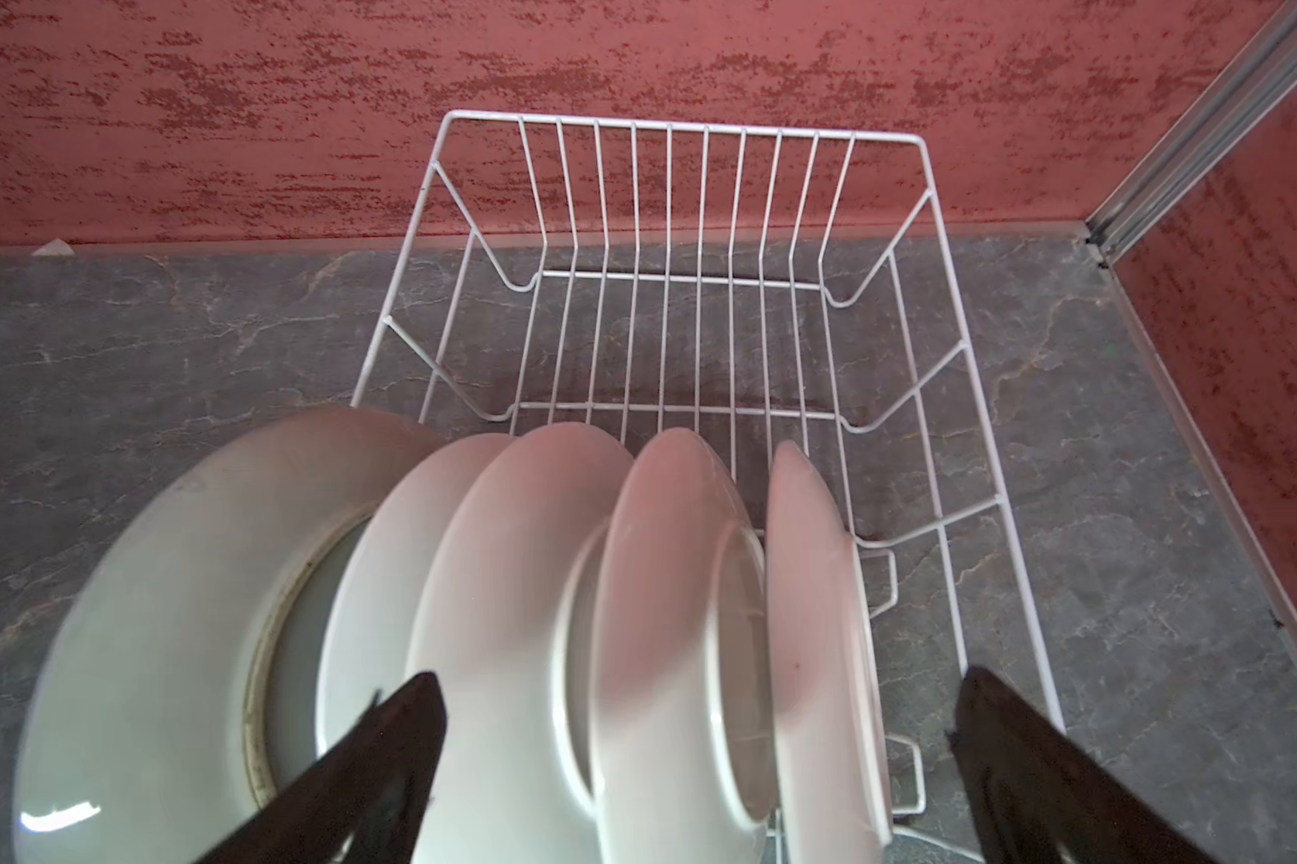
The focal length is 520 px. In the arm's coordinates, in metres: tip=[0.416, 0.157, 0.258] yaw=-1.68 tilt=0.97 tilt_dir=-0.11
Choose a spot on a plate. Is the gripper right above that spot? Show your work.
Plate: pixel (683, 743)
Spot straight below the gripper: (695, 714)
Offset right in the picture ~ -0.004 m
Offset up in the picture ~ -0.008 m
Picture right, in the arm's axes = (cos(yaw), sin(yaw)) = (cos(-1.68), sin(-1.68)) = (-0.109, -0.994)
Picture up, in the arm's axes = (-sin(yaw), cos(yaw)) = (0.994, -0.109)
Move = offset right * picture right + offset up * picture up = -0.004 * (-0.109, -0.994) + (-0.008) * (0.994, -0.109) = (-0.008, 0.005) m
Goal = tip + move = (0.416, 0.157) + (-0.008, 0.005) = (0.408, 0.162) m
Length of the move = sqrt((-0.008)**2 + 0.005**2) = 0.009 m
Lined up (within 0.02 m)? 0.009 < 0.02, so yes
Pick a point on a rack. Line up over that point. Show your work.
Rack: pixel (745, 272)
Spot straight below the gripper: (695, 714)
Offset right in the picture ~ 0.041 m
Offset up in the picture ~ 0.315 m
Picture right, in the arm's axes = (cos(yaw), sin(yaw)) = (cos(-1.68), sin(-1.68)) = (-0.109, -0.994)
Picture up, in the arm's axes = (-sin(yaw), cos(yaw)) = (0.994, -0.109)
Move = offset right * picture right + offset up * picture up = 0.041 * (-0.109, -0.994) + 0.315 * (0.994, -0.109) = (0.309, -0.075) m
Goal = tip + move = (0.416, 0.157) + (0.309, -0.075) = (0.725, 0.082) m
Length of the move = sqrt(0.309**2 + (-0.075)**2) = 0.318 m
Lined up to begin with (within 0.02 m)? 0.318 >= 0.02, so no
